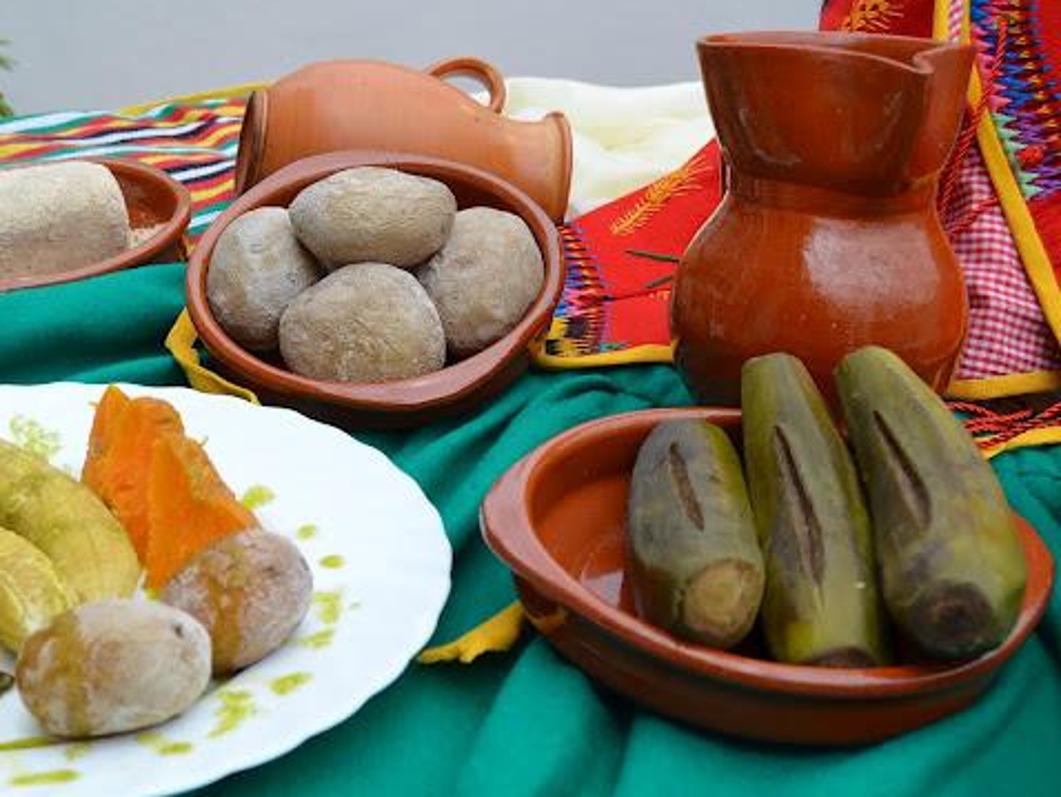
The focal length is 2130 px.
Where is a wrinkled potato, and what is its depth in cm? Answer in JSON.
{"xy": [114, 667], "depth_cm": 65.6}
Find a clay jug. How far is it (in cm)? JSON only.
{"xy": [822, 209], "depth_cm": 80.3}
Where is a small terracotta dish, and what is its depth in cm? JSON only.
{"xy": [684, 676], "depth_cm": 67.0}
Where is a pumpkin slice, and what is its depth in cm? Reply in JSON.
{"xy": [127, 456], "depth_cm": 80.1}
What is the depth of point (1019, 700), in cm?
70.8
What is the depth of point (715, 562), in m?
0.66
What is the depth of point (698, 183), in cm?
110.6
